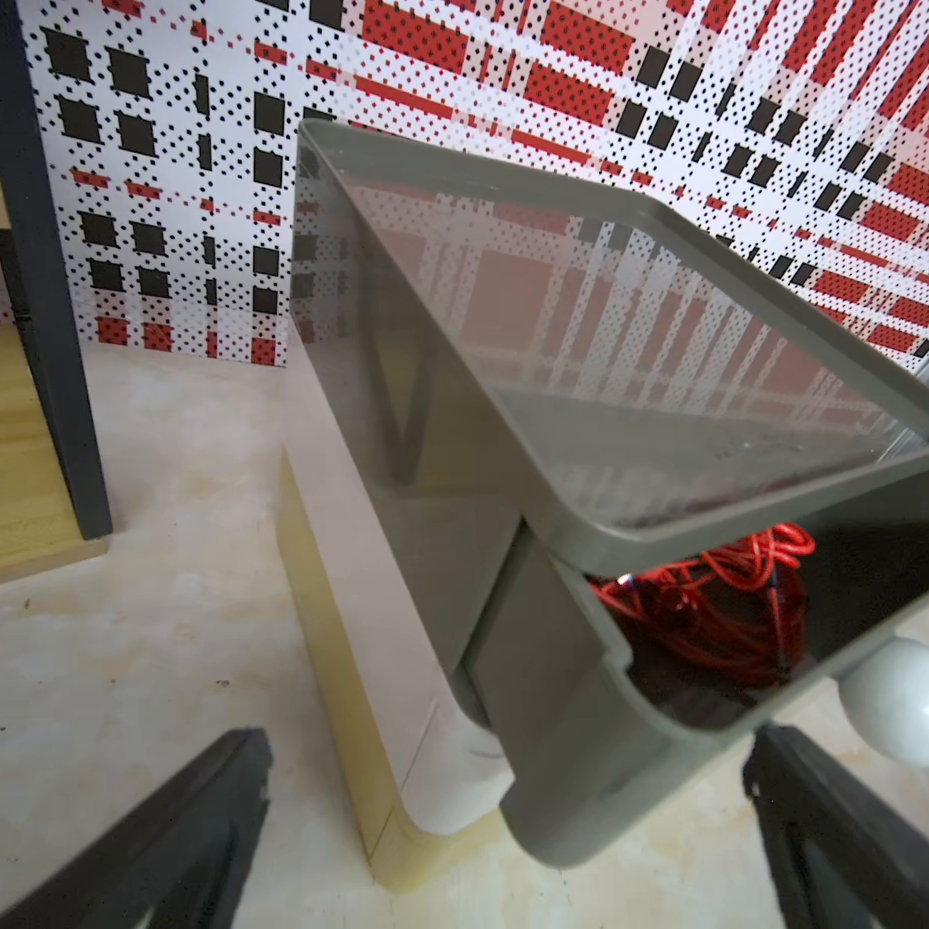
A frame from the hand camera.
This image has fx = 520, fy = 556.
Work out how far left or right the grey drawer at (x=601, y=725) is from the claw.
I'd say 0.6 inches to the right.

